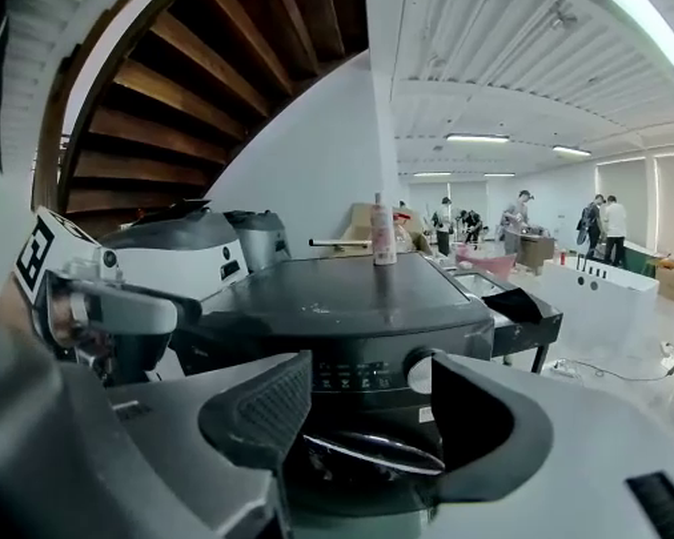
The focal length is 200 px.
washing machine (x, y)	<337, 301>
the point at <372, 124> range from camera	145 cm
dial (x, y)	<416, 370>
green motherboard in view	N
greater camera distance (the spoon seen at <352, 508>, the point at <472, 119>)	Not visible
